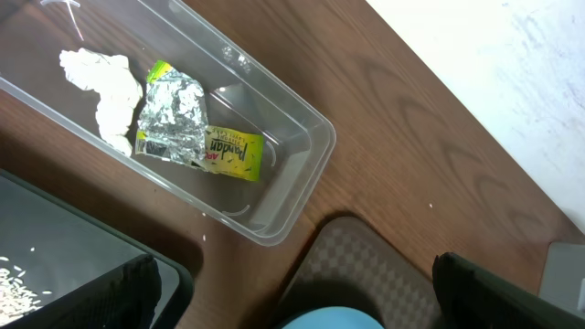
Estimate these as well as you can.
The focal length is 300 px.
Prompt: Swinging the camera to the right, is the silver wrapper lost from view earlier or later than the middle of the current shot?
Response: earlier

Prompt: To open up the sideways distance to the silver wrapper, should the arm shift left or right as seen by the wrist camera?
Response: right

